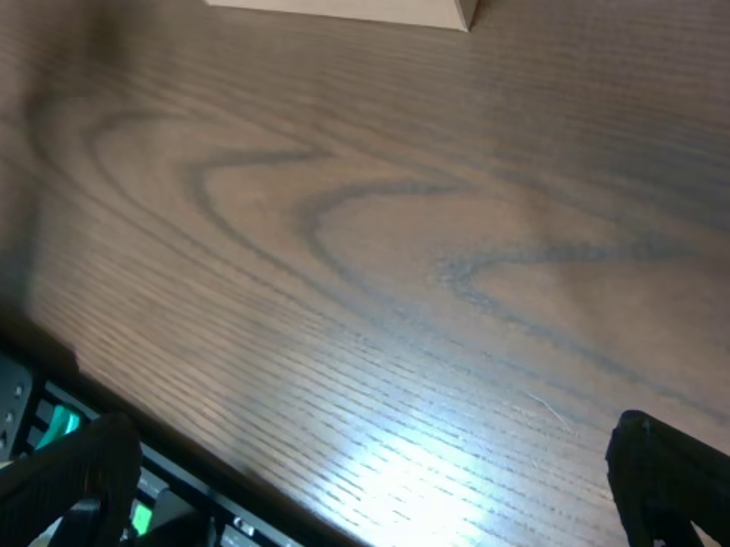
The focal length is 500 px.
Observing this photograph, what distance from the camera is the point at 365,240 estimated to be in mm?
286

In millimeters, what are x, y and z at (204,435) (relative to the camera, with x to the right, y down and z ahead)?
(-102, 103, 314)

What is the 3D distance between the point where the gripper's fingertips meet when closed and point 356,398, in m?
0.187

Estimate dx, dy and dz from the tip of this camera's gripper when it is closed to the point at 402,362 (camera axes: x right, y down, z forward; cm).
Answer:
(2.0, 1.4, 17.5)

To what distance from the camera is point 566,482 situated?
0.235 m

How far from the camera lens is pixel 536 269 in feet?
0.818

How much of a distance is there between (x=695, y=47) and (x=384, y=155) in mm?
161

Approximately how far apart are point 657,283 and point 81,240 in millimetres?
381

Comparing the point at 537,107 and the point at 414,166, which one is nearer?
the point at 537,107

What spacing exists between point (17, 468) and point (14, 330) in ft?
1.291

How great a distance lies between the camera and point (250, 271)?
1.026 feet

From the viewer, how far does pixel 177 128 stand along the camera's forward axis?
0.347m

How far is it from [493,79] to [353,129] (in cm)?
8.4

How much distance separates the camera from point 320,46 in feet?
1.016

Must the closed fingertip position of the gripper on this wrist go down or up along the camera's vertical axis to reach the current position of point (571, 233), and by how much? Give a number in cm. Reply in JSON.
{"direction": "up", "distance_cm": 5.5}

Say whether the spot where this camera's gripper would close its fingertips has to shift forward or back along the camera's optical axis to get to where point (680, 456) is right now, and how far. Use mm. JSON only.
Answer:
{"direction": "back", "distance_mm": 21}

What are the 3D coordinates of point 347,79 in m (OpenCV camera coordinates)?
(-0.011, -0.118, 0.300)

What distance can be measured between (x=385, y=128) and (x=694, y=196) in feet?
0.529

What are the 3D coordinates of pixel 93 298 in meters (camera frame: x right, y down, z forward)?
(-0.199, 0.018, 0.361)

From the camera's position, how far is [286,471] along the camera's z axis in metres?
0.290

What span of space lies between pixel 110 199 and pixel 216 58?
13.0cm

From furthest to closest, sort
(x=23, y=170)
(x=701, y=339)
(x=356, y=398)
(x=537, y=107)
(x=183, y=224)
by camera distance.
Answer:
(x=23, y=170) → (x=183, y=224) → (x=356, y=398) → (x=537, y=107) → (x=701, y=339)

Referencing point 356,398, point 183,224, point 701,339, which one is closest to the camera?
point 701,339

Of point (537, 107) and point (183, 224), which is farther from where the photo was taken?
point (183, 224)

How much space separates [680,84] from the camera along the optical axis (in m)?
0.233

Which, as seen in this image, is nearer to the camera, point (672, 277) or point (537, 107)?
point (672, 277)

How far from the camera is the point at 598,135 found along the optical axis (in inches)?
9.63
